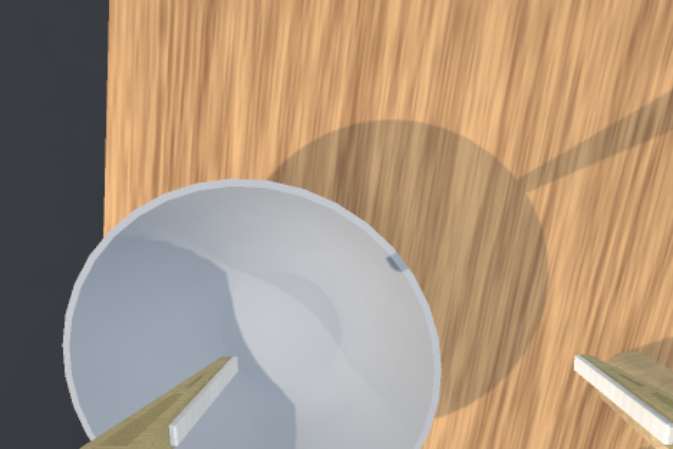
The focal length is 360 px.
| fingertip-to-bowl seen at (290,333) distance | 103 millimetres |
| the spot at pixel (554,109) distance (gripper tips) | 152 millimetres |
